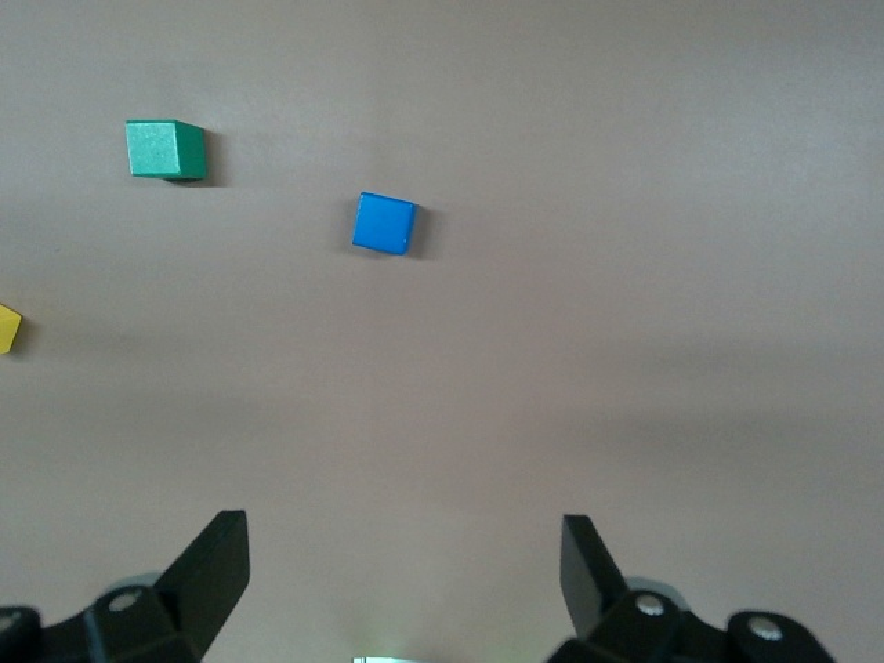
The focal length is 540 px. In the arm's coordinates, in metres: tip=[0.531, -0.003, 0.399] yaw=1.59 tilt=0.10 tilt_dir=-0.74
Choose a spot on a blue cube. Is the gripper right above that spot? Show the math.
Blue cube: at (384, 220)
Where the gripper would land: (458, 317)
Error right in the image ≈ -0.065 m
Error up in the image ≈ 0.100 m
Image right, in the arm's axes = (cos(yaw), sin(yaw)) = (cos(1.59), sin(1.59)) = (-0.019, 1.000)
Image up, in the arm's axes = (-sin(yaw), cos(yaw)) = (-1.000, -0.019)
Move = error right * image right + error up * image up = -0.065 * (-0.019, 1.000) + 0.100 * (-1.000, -0.019) = (-0.099, -0.067) m
Goal = tip + move = (0.531, -0.003) + (-0.099, -0.067) = (0.432, -0.070) m
Distance to move = sqrt((-0.099)^2 + (-0.067)^2) = 0.120 m
Lined up (within 0.02 m)? 0.120 >= 0.02, so no
